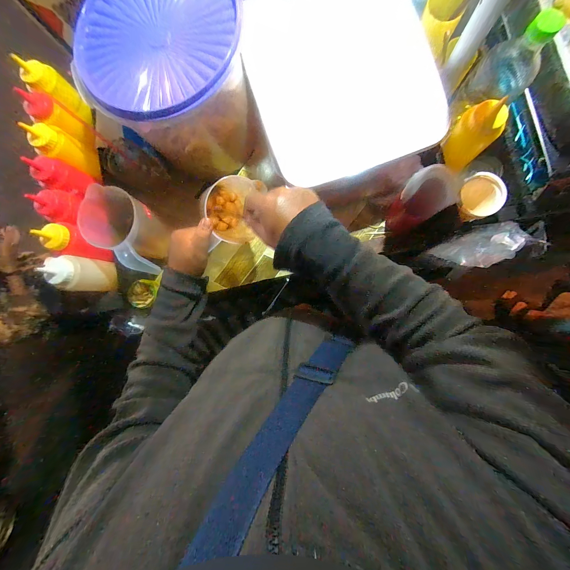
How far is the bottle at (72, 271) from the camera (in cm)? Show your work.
Edge pixels: (36, 270), (117, 272)
Actual size ≈ 14.6 cm
Size in pixels = √((117 − 36)² + (272 − 270)²) = 81 px
Focal length ≈ 250 px
Depth = focal length × actual size / size in pixels = 250 × 14.6 / 81 = 45.1 cm
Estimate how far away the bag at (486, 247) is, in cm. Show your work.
Edge pixels: (428, 260), (533, 236)
Actual size ≈ 19.1 cm
Size in pixels = √((533 − 428)² + (260 − 236)²) = 108 px
Depth = focal length × actual size / size in pixels = 250 × 19.1 / 108 = 44.2 cm
